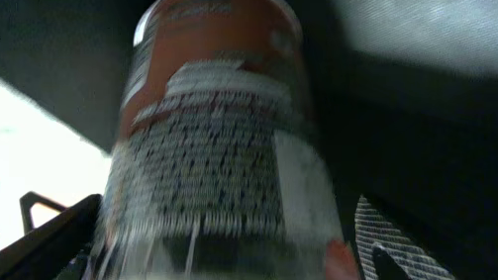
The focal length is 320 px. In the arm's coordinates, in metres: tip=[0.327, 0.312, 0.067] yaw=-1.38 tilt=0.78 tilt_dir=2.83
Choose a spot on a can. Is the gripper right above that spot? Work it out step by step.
Can: pixel (218, 207)
Spot straight below the gripper: (314, 31)
Offset right in the image ≈ -0.001 m
Offset up in the image ≈ 0.034 m, after correcting for the viewing angle (in raw pixels, the point is below the landing spot)
Image right, in the arm's axes = (cos(yaw), sin(yaw)) = (cos(-1.38), sin(-1.38)) = (0.190, -0.982)
Image up, in the arm's axes = (-sin(yaw), cos(yaw)) = (0.982, 0.190)
Move = offset right × image right + offset up × image up = -0.001 × (0.190, -0.982) + 0.034 × (0.982, 0.190) = (0.033, 0.007) m
Target = tip + move = (0.327, 0.312) + (0.033, 0.007) = (0.360, 0.319) m
Distance to move = √(0.033² + 0.007²) = 0.034 m
Lined up (within 0.02 m)? 0.034 ≥ 0.02, so no
